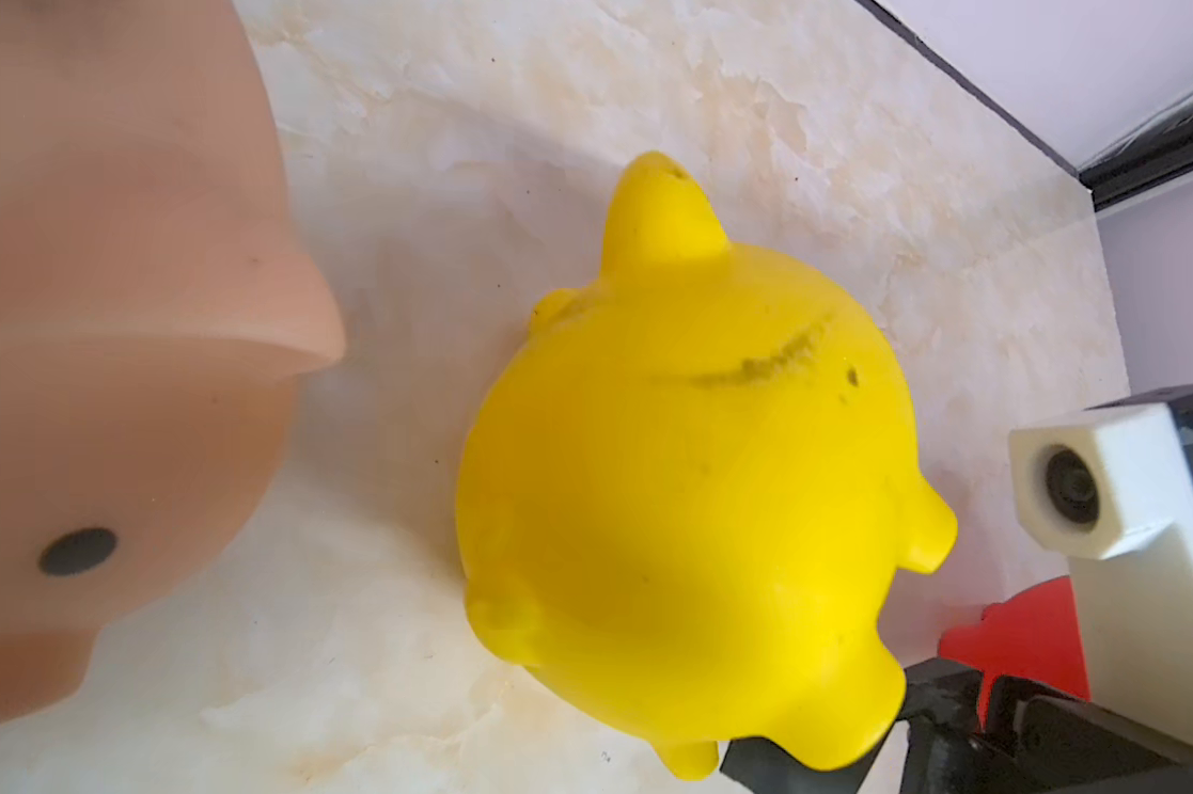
- the yellow piggy bank width (millimetres): 84
- viewer distance to the yellow piggy bank (millimetres): 125
